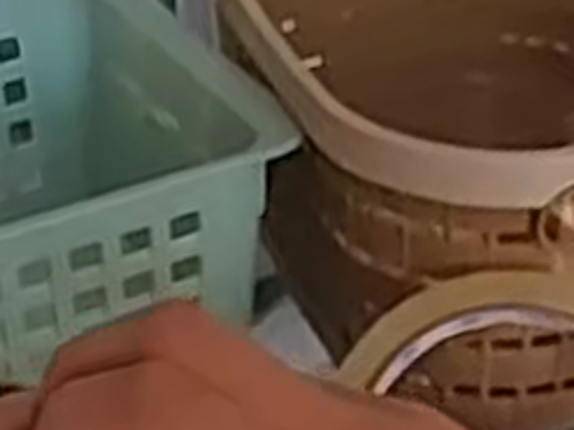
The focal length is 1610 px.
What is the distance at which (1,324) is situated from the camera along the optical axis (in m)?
0.424

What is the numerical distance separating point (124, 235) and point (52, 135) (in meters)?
0.129

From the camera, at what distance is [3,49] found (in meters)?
0.529

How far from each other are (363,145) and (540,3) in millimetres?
194

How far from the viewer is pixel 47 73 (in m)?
0.540

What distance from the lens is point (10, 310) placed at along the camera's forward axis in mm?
422

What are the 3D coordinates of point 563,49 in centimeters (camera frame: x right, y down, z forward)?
(10.2, -6.1, 61.2)

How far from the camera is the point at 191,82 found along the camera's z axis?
474mm

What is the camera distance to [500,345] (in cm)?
44.2

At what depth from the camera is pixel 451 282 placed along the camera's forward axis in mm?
423

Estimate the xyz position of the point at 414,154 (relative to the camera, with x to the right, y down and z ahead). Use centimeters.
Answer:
(3.2, -1.5, 41.6)

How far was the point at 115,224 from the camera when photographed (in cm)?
43.2

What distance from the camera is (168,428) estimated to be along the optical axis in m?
0.290

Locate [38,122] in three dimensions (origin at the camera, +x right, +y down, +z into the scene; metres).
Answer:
(-0.085, -0.032, 0.547)
